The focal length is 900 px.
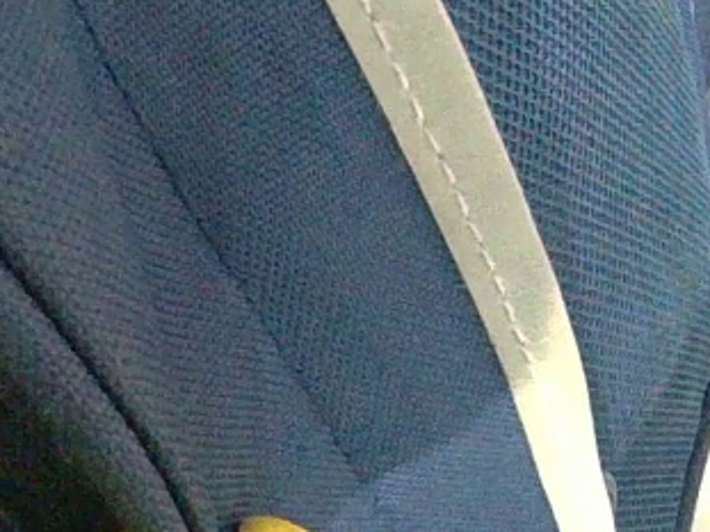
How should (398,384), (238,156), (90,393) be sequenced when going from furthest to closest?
(398,384) > (238,156) > (90,393)

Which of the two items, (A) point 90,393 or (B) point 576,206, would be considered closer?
(A) point 90,393

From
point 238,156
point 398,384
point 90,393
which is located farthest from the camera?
point 398,384

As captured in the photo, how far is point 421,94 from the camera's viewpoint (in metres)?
0.096

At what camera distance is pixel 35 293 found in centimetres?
6.4

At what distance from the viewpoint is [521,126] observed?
0.342 feet

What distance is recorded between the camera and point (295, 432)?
0.098 metres

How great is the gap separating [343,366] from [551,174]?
3.3 centimetres

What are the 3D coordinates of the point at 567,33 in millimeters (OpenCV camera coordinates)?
(23, -26, 104)

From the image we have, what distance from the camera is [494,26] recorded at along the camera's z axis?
97mm

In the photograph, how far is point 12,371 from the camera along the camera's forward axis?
64 millimetres

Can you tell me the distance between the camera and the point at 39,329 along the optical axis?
6.4cm

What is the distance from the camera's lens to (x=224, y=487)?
8.6 cm

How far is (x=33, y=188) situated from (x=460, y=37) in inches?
1.97

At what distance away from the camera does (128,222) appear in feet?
0.251

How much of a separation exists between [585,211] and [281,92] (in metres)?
0.045

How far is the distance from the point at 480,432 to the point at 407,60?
0.050 meters

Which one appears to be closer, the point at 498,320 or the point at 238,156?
the point at 238,156

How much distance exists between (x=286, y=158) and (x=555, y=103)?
34mm

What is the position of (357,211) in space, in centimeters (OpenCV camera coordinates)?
(0.0, -0.6, 9.7)

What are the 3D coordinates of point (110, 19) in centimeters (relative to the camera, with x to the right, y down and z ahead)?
(-2.1, -2.2, 7.6)

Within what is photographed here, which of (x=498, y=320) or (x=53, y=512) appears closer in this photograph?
(x=53, y=512)

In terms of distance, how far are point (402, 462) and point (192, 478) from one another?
0.040 metres
